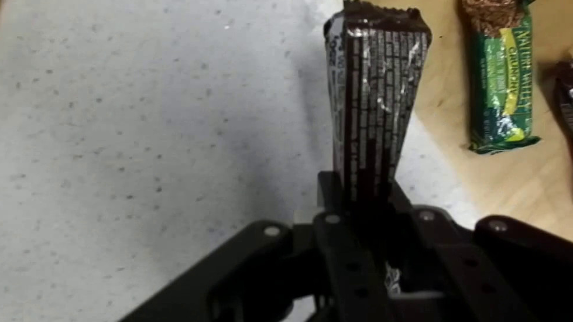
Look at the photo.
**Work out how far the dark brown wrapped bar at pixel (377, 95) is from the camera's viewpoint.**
13.2 centimeters

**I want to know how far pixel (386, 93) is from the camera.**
13.2 centimeters

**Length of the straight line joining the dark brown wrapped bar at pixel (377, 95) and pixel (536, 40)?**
29.3 centimeters

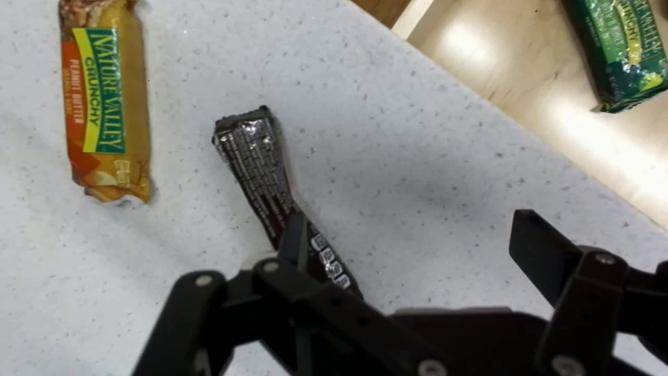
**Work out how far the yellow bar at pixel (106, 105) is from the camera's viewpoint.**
20.8 centimeters

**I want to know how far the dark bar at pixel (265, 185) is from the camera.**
18.9 centimeters

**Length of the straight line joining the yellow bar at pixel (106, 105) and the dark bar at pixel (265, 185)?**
10.2 centimeters

